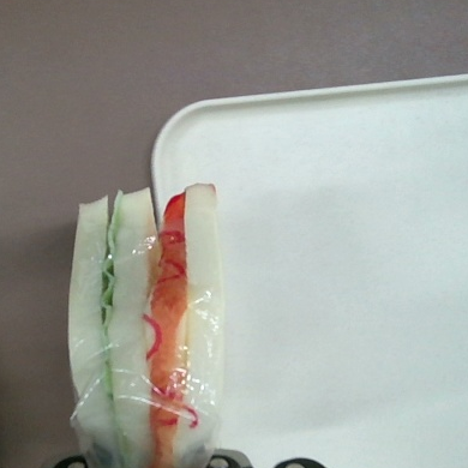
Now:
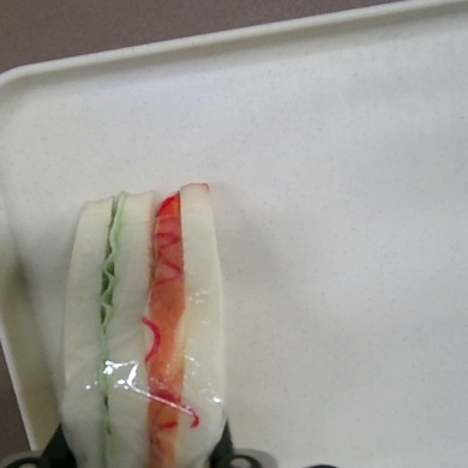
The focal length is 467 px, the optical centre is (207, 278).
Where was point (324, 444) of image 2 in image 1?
[371, 368]
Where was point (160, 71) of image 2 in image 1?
[289, 107]
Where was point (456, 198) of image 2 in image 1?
out of view
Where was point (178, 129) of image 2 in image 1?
[296, 145]
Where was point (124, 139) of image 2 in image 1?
[260, 150]
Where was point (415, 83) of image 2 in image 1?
[457, 126]
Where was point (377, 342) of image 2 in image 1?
[415, 299]
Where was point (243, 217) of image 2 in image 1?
[333, 207]
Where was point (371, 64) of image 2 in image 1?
[429, 111]
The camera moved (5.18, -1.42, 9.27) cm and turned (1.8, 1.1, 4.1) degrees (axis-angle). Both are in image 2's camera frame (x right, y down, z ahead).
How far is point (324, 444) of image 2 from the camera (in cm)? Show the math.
Same point in image 1: (371, 368)
Lens distortion: small
Corrected for the turn = (371, 368) rotated by (-1.8, -1.1, -4.1) degrees = (368, 371)
Parallax in y = 371 - 444 = -73 px
Pixels from centre = 371 - 278 = 93 px
Depth = (focal length × move down - pixels from centre × move ahead) / parallax = (467 × (-1.42) - 93 × 9.27) / (-73) = (-663.14 - 862.11) / (-73) = -1525.25 / (-73) = 20.9 cm
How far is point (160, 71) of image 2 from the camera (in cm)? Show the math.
Same point in image 1: (289, 107)
Lens distortion: small
Corrected for the turn = (289, 107) rotated by (-1.8, -1.1, -4.1) degrees = (267, 119)
Parallax in x = 267 - 160 = 107 px
Pixels from centre = 267 - 207 = 60 px
Depth = (focal length × move right - pixels from centre × move ahead) / parallax = (467 × 5.18 - 60 × 9.27) / 107 = (2419.06 - 556.2) / 107 = 1862.86 / 107 = 17.4 cm
